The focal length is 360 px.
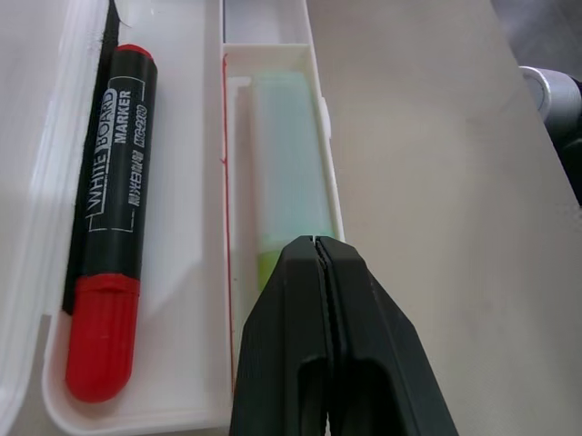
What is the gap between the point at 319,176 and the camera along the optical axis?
0.405 ft

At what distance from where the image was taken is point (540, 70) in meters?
0.320

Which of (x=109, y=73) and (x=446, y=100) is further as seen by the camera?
(x=446, y=100)

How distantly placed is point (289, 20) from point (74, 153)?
4.39 inches

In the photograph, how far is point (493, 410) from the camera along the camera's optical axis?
0.108 meters

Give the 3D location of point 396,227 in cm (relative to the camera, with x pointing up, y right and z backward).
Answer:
(-0.3, 4.0, -13.2)

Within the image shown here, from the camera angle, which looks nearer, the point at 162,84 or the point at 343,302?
the point at 343,302

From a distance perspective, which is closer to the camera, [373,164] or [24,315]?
[24,315]

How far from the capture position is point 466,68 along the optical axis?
172mm

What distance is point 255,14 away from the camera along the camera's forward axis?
0.546 ft

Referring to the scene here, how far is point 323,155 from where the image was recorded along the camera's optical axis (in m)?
0.127

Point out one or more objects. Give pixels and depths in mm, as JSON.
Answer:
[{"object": "pale green marker", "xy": [288, 163], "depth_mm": 124}, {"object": "red marker", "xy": [113, 228], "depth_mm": 108}]

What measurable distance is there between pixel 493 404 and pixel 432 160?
9.1 cm

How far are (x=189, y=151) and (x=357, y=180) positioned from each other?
6.5cm

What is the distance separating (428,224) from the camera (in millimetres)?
134

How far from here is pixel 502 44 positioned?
0.598ft

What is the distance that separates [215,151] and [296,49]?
0.055 meters

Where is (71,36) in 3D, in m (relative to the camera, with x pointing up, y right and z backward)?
(0.070, -0.082, -0.134)
